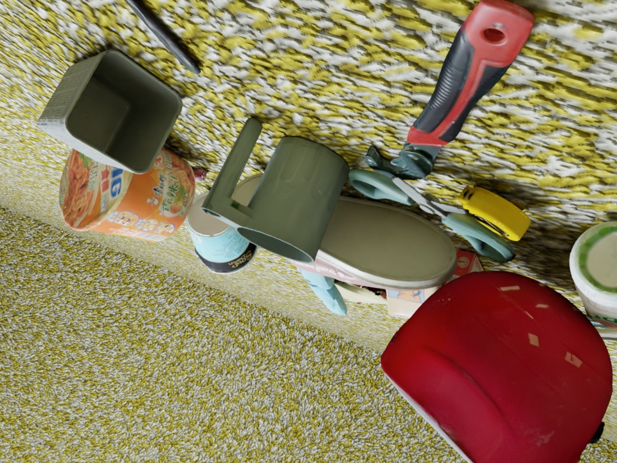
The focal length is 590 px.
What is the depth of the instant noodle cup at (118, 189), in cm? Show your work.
Edges: (59, 194), (194, 194)
Physical span across the view ≈ 17.3 cm
Apparent span = 194 - 59 = 135 px
Distance from the camera = focal length * physical span / apparent span = 590 * 17.3 / 135 = 75.6 cm
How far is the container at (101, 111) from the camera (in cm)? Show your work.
Edges: (61, 80), (165, 141)
Physical span across the view ≈ 12.1 cm
Apparent span = sqrt((165 - 61)^2 + (141 - 80)^2) = 121 px
Distance from the camera = focal length * physical span / apparent span = 590 * 12.1 / 121 = 59.0 cm
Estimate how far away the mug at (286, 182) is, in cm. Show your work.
Edges: (221, 168), (332, 212)
Physical span across the view ≈ 11.7 cm
Apparent span = sqrt((332 - 221)^2 + (212 - 168)^2) = 119 px
Distance from the camera = focal length * physical span / apparent span = 590 * 11.7 / 119 = 58.0 cm
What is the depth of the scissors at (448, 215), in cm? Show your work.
Edges: (350, 170), (515, 254)
Physical span across the view ≈ 17.5 cm
Apparent span = sqrt((515 - 350)^2 + (254 - 170)^2) = 185 px
Distance from the camera = focal length * physical span / apparent span = 590 * 17.5 / 185 = 55.8 cm
